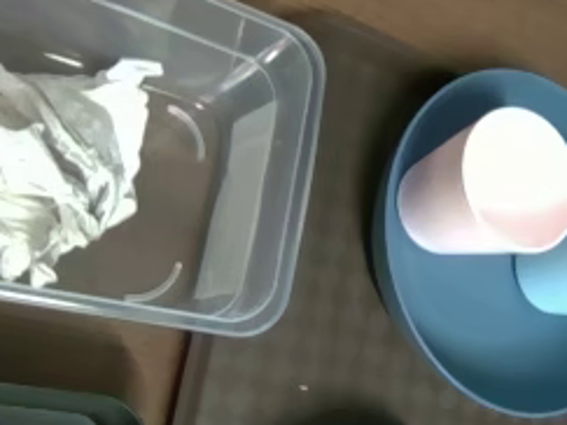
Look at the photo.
The range offset of the spot at (432, 225) beyond the spot at (302, 183) is 8.2 cm.
The camera sees the spot at (458, 106) at a depth of 43.7 cm.
Looking through the camera, the spot at (194, 272) is about 39.2 cm away.
The spot at (281, 349) is at a depth of 40.2 cm.
The depth of the spot at (318, 337) is 41.2 cm.
The z-distance from the camera to the spot at (122, 73) is 36.2 cm.
Straight-line distance, the spot at (281, 349) to the spot at (122, 73): 15.7 cm.
Measured in 3D, the distance from the spot at (194, 272) to the spot at (432, 225) is 12.4 cm.
